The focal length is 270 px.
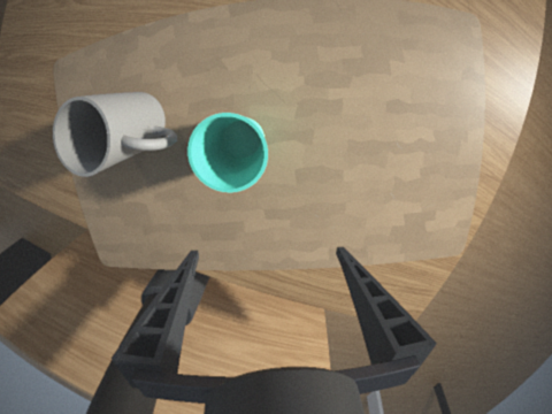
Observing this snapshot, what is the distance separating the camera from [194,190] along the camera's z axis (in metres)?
0.321

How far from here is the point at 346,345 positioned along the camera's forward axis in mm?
1723

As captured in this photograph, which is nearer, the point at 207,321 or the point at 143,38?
the point at 143,38

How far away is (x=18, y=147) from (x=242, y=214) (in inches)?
15.70

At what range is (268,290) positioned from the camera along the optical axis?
37.6 cm

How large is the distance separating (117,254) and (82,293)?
1.161 feet

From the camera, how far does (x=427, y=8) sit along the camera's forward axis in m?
0.222

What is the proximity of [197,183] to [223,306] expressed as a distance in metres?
0.516

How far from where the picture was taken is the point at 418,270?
355 mm

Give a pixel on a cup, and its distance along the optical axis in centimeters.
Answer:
(228, 152), 29.5 centimeters

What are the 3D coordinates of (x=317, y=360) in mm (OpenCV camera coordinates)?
(119, 410, 651)

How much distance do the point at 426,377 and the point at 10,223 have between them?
3891mm

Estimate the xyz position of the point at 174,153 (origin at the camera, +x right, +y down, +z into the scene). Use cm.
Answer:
(-12.0, -6.4, 30.4)

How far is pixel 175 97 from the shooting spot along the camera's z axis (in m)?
0.277

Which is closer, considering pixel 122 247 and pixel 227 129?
pixel 227 129

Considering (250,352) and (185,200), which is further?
(250,352)

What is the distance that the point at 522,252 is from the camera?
54.57 inches

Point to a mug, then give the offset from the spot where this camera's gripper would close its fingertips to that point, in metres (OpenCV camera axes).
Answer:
(121, 121), offset (-0.127, -0.104, 0.029)

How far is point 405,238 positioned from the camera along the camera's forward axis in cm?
33.4
